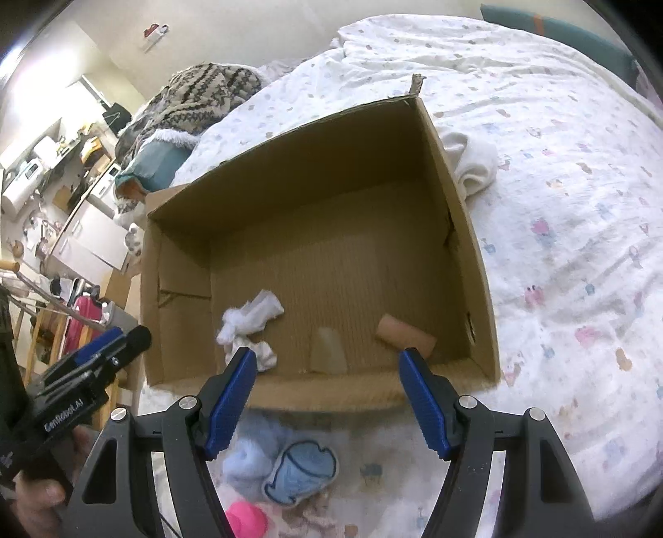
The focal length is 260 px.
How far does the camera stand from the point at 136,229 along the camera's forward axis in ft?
5.665

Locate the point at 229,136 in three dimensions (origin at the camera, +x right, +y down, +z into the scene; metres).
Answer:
(-0.269, -0.405, 0.561)

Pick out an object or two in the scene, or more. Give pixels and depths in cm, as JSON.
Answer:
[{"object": "light blue soft toy", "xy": [301, 472], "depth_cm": 14.6}, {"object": "tan roll", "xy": [403, 334], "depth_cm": 20.2}, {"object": "open cardboard box", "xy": [463, 232], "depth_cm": 12.1}, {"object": "white rolled cloth", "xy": [471, 162], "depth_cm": 20.1}]

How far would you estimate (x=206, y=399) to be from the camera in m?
0.076

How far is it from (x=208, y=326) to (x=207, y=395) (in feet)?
0.769

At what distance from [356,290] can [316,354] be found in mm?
71

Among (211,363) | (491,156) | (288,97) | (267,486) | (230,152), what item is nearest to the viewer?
(267,486)

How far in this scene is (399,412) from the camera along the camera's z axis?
0.588 ft

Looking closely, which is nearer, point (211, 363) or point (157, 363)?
point (157, 363)

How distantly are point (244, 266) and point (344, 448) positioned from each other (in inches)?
8.71

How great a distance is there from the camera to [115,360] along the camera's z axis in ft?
0.387

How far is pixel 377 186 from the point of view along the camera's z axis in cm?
23.9

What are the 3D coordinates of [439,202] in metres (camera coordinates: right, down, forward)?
(0.085, -0.065, 0.177)

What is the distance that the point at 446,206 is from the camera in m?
0.154

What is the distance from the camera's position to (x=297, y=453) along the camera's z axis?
0.513 ft

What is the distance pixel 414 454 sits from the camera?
0.508 feet

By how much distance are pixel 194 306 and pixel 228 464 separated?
0.630 ft

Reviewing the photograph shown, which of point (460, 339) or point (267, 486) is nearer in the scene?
point (267, 486)
